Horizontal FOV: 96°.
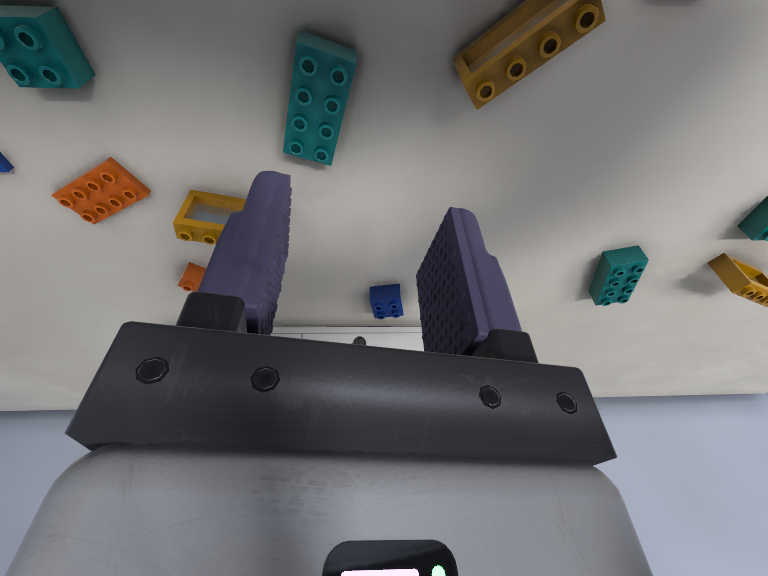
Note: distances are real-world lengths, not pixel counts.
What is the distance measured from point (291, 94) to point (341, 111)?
0.029 metres

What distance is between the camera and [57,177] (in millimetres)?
254

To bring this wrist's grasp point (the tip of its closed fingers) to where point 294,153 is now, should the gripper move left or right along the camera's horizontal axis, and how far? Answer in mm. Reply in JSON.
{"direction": "left", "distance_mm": 48}

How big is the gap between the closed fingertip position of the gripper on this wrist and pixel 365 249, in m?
0.190

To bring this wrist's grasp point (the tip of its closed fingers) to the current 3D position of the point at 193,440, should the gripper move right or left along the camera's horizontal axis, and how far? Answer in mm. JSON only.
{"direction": "left", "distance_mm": 21}

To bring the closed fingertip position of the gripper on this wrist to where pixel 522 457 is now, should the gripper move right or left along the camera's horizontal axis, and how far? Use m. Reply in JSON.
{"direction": "right", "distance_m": 0.034}

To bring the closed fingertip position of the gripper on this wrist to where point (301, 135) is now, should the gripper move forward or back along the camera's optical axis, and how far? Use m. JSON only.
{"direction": "forward", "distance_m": 0.085}

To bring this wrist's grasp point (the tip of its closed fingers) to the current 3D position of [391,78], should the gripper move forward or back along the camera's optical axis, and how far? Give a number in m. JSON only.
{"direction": "forward", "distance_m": 0.078}

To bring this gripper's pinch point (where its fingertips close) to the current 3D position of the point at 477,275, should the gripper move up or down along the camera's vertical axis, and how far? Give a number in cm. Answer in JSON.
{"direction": "down", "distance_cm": 1.7}

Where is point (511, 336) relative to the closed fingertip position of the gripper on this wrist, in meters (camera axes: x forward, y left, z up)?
(-0.042, -0.040, -0.033)

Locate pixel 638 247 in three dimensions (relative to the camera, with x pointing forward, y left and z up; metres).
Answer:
(0.322, -0.236, 0.038)

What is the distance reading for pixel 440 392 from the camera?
67 mm

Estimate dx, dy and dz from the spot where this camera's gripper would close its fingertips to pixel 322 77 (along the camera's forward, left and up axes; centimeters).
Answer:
(6.0, 2.6, 9.4)

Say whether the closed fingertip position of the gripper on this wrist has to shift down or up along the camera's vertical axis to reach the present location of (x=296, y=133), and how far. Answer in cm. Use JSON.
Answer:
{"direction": "up", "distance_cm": 7.4}

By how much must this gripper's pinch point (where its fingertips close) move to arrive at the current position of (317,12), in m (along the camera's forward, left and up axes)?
(0.053, 0.027, 0.124)

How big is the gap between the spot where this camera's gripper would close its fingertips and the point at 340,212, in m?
0.163

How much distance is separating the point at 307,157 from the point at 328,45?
63 mm

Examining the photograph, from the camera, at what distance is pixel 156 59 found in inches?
7.76

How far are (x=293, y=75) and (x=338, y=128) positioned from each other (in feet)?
0.119

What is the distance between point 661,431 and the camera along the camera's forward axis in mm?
604
